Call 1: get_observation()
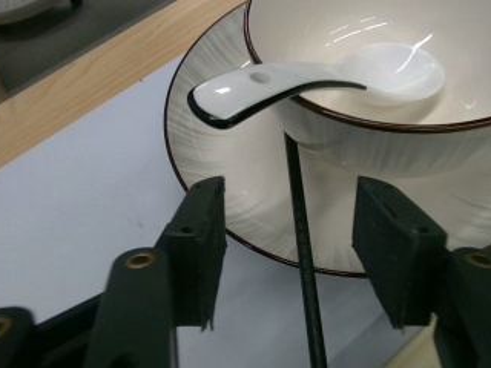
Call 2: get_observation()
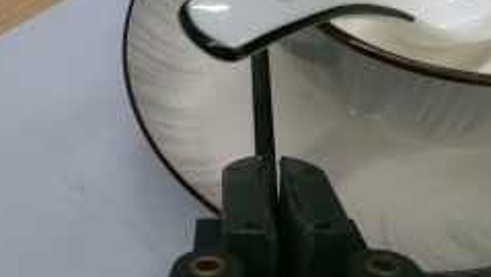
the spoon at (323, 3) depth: 10 centimeters
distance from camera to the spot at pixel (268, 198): 9 centimeters
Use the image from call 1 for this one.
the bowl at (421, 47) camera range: 16 centimeters
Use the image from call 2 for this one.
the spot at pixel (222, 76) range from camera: 18 centimeters
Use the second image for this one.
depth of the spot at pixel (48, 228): 16 centimeters
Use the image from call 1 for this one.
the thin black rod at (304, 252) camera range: 12 centimeters
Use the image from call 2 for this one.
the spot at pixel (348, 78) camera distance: 11 centimeters
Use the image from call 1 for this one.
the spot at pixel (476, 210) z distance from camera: 13 centimeters
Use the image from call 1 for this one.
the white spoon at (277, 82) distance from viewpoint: 9 centimeters
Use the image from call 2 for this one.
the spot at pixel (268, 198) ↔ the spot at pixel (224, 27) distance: 3 centimeters
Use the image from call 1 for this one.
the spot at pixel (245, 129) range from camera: 18 centimeters
